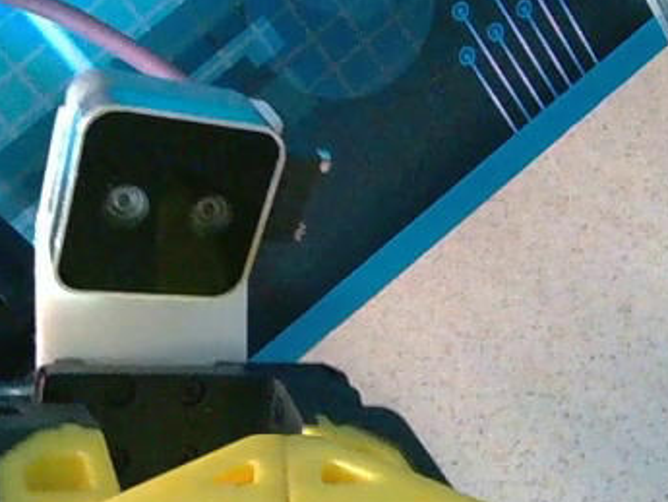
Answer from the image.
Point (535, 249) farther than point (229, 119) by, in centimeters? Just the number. 45.0
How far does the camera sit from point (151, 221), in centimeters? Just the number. 15.3
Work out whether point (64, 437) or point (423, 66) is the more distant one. point (423, 66)
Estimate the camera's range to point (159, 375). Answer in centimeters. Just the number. 16.1
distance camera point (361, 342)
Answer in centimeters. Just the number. 64.3
